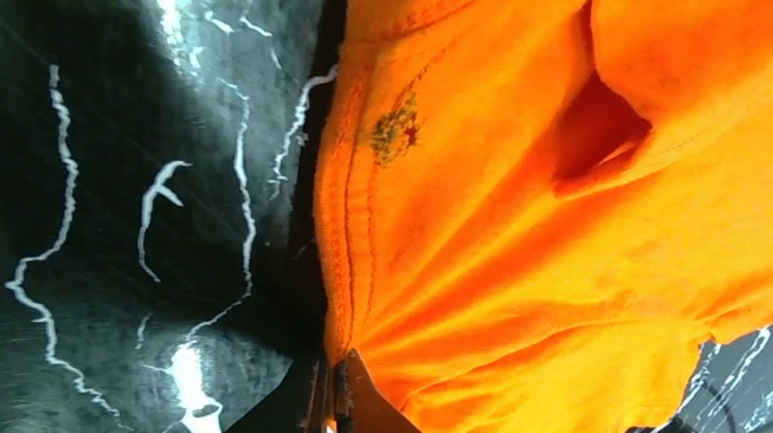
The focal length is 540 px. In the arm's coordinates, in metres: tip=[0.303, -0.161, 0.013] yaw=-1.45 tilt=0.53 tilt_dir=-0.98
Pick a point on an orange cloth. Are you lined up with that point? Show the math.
Orange cloth: at (549, 182)
Spot straight below the gripper: (327, 350)
Error right in the picture: about 0.065 m
Error up in the picture: about 0.040 m
Picture right, in the arm's axes = (cos(yaw), sin(yaw)) = (cos(-1.45), sin(-1.45)) = (0.121, -0.993)
Picture up, in the arm's axes = (-sin(yaw), cos(yaw)) = (0.993, 0.121)
Move = error right * picture right + error up * picture up = 0.065 * (0.121, -0.993) + 0.040 * (0.993, 0.121) = (0.048, -0.060) m
Target = tip + move = (0.303, -0.161) + (0.048, -0.060) = (0.351, -0.221) m
Distance to move = sqrt(0.048^2 + (-0.060)^2) = 0.077 m
Lined up (within 0.02 m)? 0.077 >= 0.02, so no
